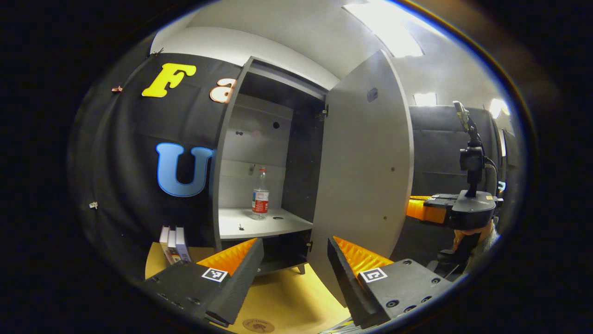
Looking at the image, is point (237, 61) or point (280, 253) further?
point (237, 61)

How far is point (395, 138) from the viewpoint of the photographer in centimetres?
27.1

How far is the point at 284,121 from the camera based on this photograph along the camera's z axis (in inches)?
30.03

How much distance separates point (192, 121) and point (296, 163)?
63.2 cm

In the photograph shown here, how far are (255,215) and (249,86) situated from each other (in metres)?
0.600

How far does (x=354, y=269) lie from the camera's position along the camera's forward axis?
0.254 ft

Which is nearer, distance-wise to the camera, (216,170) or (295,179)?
(216,170)

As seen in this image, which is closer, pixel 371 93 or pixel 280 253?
pixel 371 93

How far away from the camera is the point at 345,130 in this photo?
0.433m

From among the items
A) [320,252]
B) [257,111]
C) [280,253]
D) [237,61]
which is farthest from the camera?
[237,61]

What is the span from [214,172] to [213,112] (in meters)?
0.612

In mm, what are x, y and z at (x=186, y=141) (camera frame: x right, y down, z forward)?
(-571, -163, 620)

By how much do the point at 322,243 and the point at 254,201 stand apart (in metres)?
0.308

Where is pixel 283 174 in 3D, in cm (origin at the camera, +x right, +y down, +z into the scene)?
(-5.7, 3.0, 76.0)

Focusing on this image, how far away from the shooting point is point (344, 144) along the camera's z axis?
17.08 inches

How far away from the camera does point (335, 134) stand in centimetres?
47.7

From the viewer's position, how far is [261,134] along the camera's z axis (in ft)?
2.267

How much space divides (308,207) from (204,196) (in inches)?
21.55

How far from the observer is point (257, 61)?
389 millimetres

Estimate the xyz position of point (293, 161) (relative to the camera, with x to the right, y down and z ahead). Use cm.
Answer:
(-0.7, -4.3, 71.3)

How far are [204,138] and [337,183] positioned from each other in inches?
27.87

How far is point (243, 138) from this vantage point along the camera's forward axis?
0.644 meters

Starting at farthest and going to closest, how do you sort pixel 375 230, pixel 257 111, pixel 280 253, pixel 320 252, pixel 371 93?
pixel 257 111 → pixel 280 253 → pixel 320 252 → pixel 371 93 → pixel 375 230
